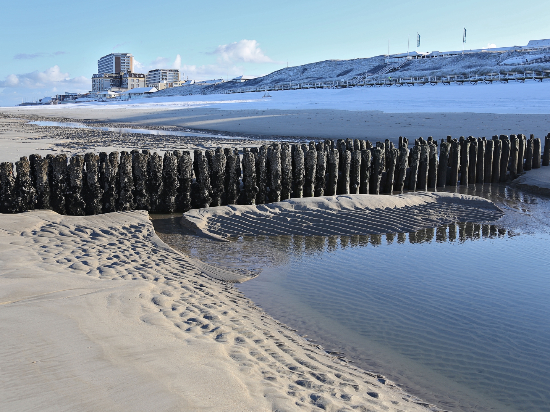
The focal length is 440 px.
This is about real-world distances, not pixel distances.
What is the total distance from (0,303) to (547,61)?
63236 millimetres

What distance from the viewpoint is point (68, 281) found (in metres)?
3.68

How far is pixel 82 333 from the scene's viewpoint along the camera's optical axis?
104 inches

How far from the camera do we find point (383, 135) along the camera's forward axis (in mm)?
16566

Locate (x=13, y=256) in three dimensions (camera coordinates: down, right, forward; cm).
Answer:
(49, -252, 435)

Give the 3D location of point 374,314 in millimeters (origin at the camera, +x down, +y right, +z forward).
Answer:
(936, 865, 3825)

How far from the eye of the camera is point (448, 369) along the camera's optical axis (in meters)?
3.02

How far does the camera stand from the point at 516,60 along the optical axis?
5555 centimetres

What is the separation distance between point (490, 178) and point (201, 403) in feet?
33.6

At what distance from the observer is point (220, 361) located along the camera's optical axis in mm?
2531

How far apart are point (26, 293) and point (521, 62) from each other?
208 feet

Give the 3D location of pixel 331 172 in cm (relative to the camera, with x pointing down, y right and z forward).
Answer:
(-63, 106, 824)

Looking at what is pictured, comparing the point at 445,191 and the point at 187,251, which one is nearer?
the point at 187,251

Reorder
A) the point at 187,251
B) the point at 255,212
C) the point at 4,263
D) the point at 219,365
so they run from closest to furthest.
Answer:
the point at 219,365
the point at 4,263
the point at 187,251
the point at 255,212

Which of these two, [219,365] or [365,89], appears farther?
[365,89]

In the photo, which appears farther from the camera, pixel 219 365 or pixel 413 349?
pixel 413 349

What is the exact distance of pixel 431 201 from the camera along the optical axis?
303 inches

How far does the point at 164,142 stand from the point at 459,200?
1049 cm

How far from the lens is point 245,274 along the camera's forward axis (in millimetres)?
4725

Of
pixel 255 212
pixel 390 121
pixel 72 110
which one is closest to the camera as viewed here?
pixel 255 212

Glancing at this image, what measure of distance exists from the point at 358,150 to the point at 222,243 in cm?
387

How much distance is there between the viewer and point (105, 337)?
262 centimetres

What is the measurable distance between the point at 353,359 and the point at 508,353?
1.17m
